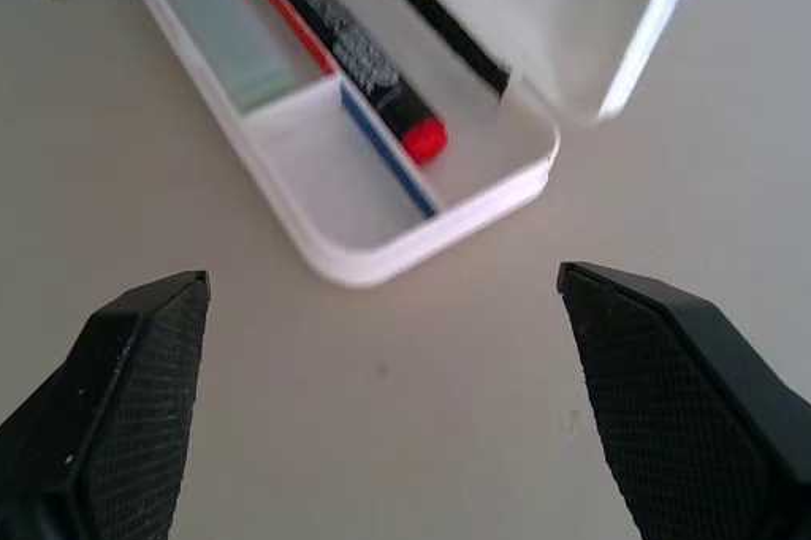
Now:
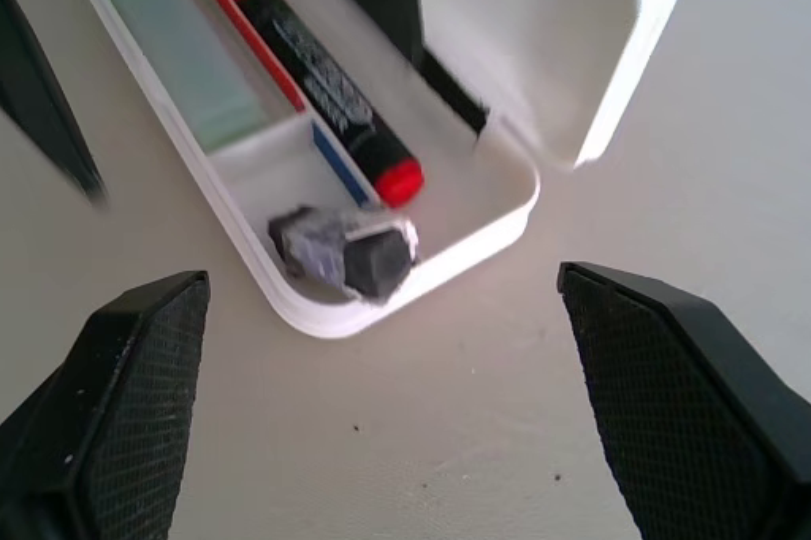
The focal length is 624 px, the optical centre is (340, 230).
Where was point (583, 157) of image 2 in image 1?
[605, 109]
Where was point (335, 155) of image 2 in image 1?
[362, 116]
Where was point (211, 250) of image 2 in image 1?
[245, 206]
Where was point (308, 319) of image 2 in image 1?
[336, 266]
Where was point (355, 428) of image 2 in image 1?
[381, 369]
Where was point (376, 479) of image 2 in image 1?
[400, 415]
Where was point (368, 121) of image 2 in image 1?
[393, 83]
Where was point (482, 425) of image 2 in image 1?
[503, 367]
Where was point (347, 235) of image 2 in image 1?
moved
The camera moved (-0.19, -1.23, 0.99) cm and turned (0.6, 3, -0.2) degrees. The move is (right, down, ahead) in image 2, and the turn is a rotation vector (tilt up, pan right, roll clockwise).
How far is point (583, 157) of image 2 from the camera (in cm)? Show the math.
In image 1: (605, 109)
Lens distortion: small
With the camera's turn undone = (605, 109) rotated by (-0.6, -3, 0.2) degrees = (567, 119)
Shift in y = 119 − 157 = -38 px
Pixels from centre = 119 − 230 = -111 px
Depth = (focal length × move down − pixels from centre × move ahead) ÷ shift = (624 × (-1.23) − (-111) × 0.99) ÷ (-38) = (-767.52 − (-109.89)) ÷ (-38) = -657.63 ÷ (-38) = 17.3 cm
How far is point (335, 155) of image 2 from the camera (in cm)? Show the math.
In image 1: (362, 116)
Lens distortion: small
With the camera's turn undone = (362, 116) rotated by (-0.6, -3, 0.2) degrees = (330, 123)
Shift in y = 123 − 155 = -32 px
Pixels from centre = 123 − 230 = -107 px
Depth = (focal length × move down − pixels from centre × move ahead) ÷ shift = (624 × (-1.23) − (-107) × 0.99) ÷ (-32) = (-767.52 − (-105.93)) ÷ (-32) = -661.59 ÷ (-32) = 20.7 cm
